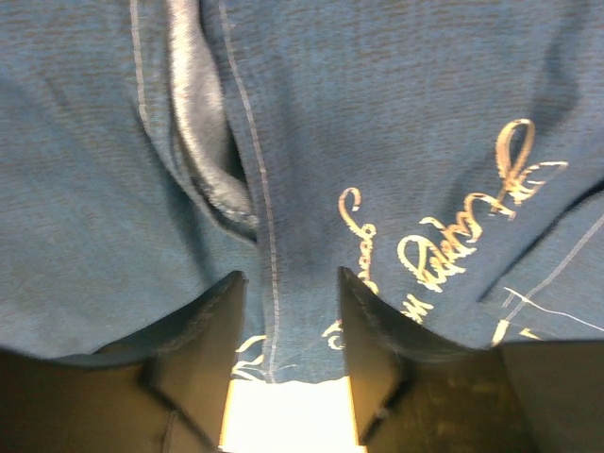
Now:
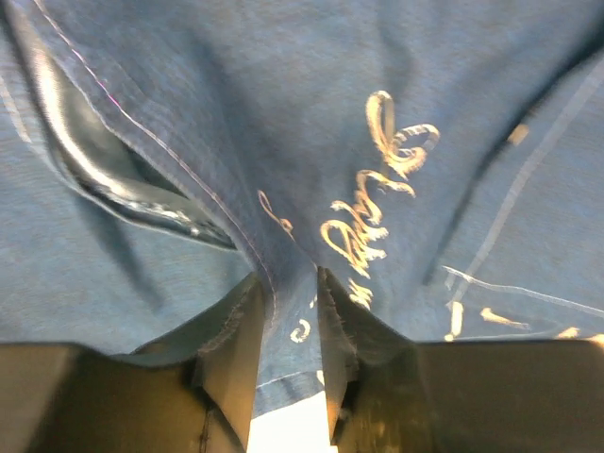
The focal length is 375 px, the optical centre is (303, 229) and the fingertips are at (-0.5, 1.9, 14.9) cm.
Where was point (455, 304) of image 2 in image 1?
[501, 322]
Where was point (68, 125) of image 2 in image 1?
[190, 110]
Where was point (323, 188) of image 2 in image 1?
[421, 202]
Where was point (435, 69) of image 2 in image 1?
[600, 112]
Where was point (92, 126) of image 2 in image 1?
[211, 115]
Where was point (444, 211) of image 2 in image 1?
[525, 238]
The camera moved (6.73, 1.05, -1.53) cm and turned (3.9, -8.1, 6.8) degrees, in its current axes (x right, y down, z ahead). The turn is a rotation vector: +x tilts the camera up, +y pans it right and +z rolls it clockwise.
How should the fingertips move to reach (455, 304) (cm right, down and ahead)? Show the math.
Same point in image 1: (501, 322)
Lens distortion: small
Corrected for the turn = (501, 322) rotated by (-3.9, 8.1, -6.8) degrees = (592, 329)
Parallax in x = 592 − 455 = 137 px
Pixels from centre = 592 − 303 = 289 px
Depth = (focal length × move right − pixels from centre × move ahead) ÷ parallax = (375 × 6.73 − 289 × (-1.53)) ÷ 137 = (2523.75 − (-442.17)) ÷ 137 = 2965.92 ÷ 137 = 21.6 cm
Right of the camera = (x − centre x) × depth ÷ focal length = (455 − 303) × 21.6 ÷ 375 = 8.8 cm
Down from the camera = (y − centre y) × depth ÷ focal length = (304 − 229) × 21.6 ÷ 375 = 4.3 cm
Offset = (right, down, depth) − fingertips = (8.8, 4.3, 21.6) − (-0.5, 1.9, 14.9) = (9.3, 2.4, 6.7) cm
Would closing now pinch that exact spot? no
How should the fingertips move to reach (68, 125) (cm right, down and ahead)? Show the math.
Same point in image 1: (190, 110)
Lens distortion: small
Corrected for the turn = (190, 110) rotated by (-3.9, 8.1, -6.8) degrees = (236, 151)
Parallax in x = 236 − 68 = 168 px
Pixels from centre = 236 − 303 = -67 px
Depth = (focal length × move right − pixels from centre × move ahead) ÷ parallax = (375 × 6.73 − (-67) × (-1.53)) ÷ 168 = (2523.75 − 102.51) ÷ 168 = 2421.24 ÷ 168 = 14.4 cm
Right of the camera ≈ -9.2 cm
Down from the camera ≈ -4.1 cm
Offset = (right, down, depth) − fingertips = (-9.2, -4.1, 14.4) − (-0.5, 1.9, 14.9) = (-8.7, -6.0, -0.5) cm
Would closing now pinch that exact spot? no
